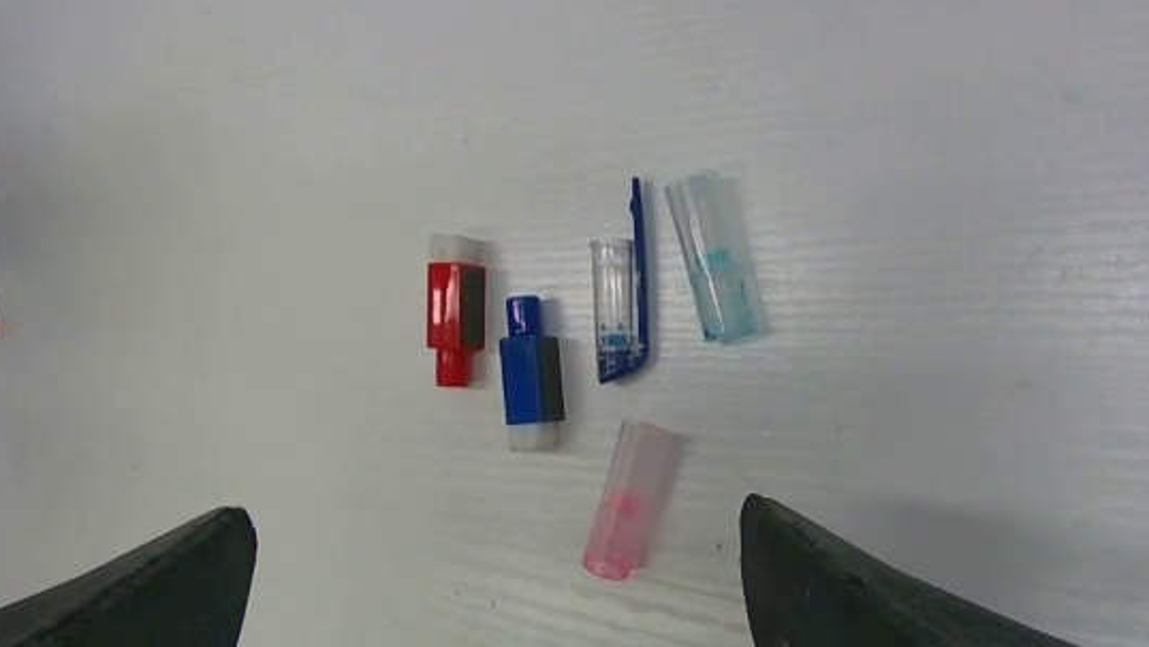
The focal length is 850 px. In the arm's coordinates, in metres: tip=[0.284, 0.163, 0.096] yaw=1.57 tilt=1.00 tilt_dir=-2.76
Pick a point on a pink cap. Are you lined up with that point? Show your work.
Pink cap: pixel (643, 462)
Where the gripper would land if lowered vertically: (638, 497)
Gap right in the image ≈ 0.002 m
Gap up in the image ≈ 0.009 m
Image right, in the arm's axes = (cos(yaw), sin(yaw)) = (cos(1.57), sin(1.57)) = (0.001, 1.000)
Image up, in the arm's axes = (-sin(yaw), cos(yaw)) = (-1.000, 0.001)
Move = gap right * image right + gap up * image up = 0.002 * (0.001, 1.000) + 0.009 * (-1.000, 0.001) = (-0.009, 0.002) m
Goal = tip + move = (0.284, 0.163) + (-0.009, 0.002) = (0.275, 0.165) m
Length of the move = sqrt((-0.009)^2 + 0.002^2) = 0.009 m
Lined up (within 0.02 m)? 0.009 < 0.02, so yes
